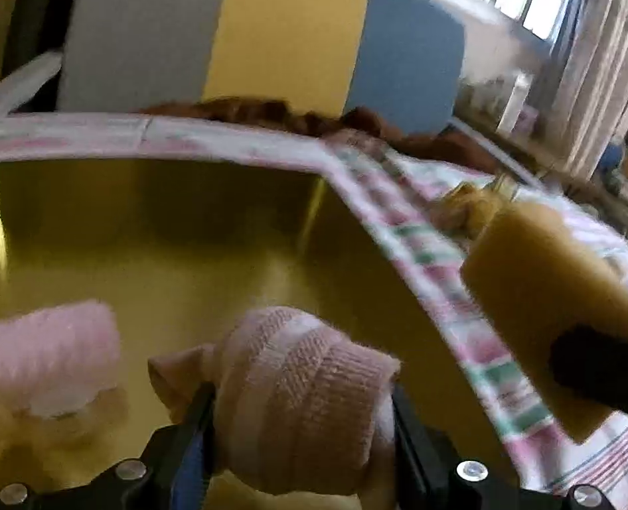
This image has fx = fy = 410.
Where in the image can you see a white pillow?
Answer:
I can't tell, because I don't see any white pillow.
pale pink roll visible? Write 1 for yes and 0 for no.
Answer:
1
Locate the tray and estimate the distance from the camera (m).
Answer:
150,232, 0.284 metres
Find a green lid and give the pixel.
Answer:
I'd need a view that shows the green lid, and this one doesn't.
